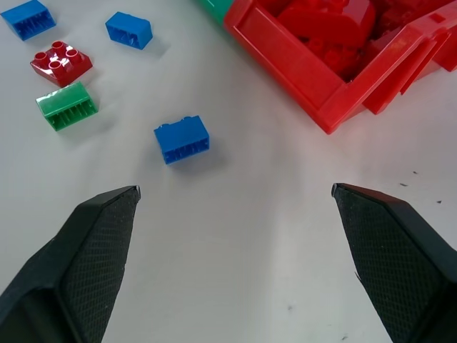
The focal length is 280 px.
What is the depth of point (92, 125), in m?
0.214
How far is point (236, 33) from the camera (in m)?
0.212
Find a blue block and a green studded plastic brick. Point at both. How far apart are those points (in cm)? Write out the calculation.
Blue block: at (184, 138), depth ≈ 18.8 cm
Green studded plastic brick: at (67, 105), depth ≈ 19.9 cm
Offset across the image ≈ 8.8 cm
Depth offset = 19.9 − 18.8 = 1.1 cm
Straight-line distance = √(offset across the image² + depth offset²) = √(8.8² + 1.1²) = 8.9 cm
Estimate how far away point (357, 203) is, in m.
0.087
